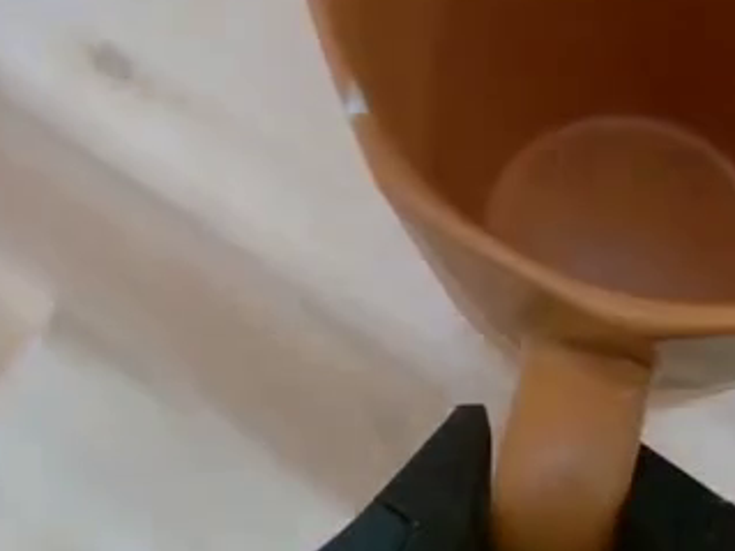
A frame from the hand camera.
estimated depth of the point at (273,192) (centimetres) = 19.4
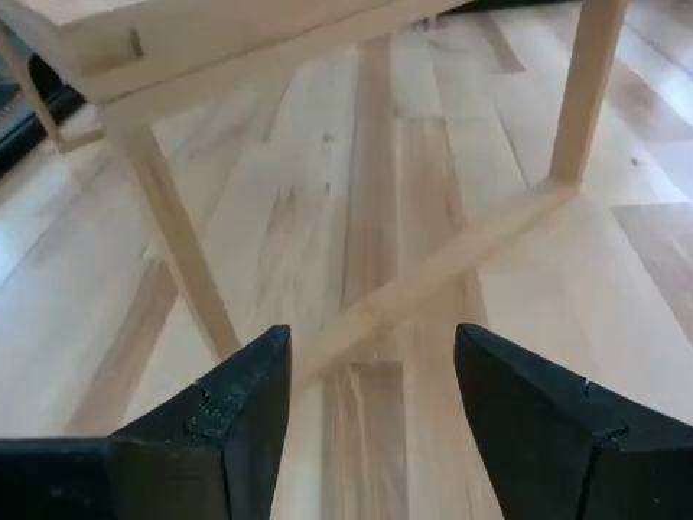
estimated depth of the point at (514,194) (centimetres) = 32.1
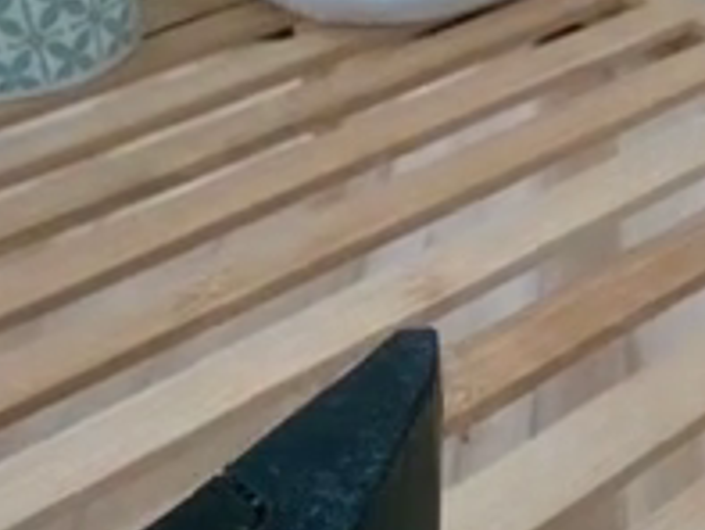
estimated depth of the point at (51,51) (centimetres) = 30.2
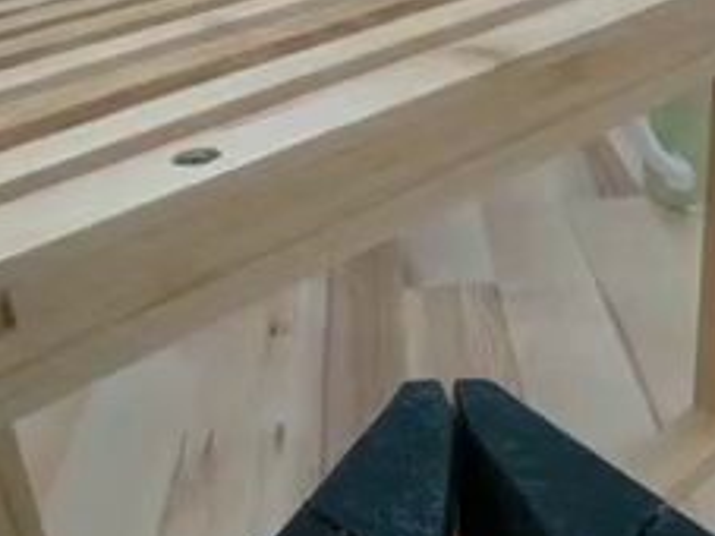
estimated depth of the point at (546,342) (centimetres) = 43.1
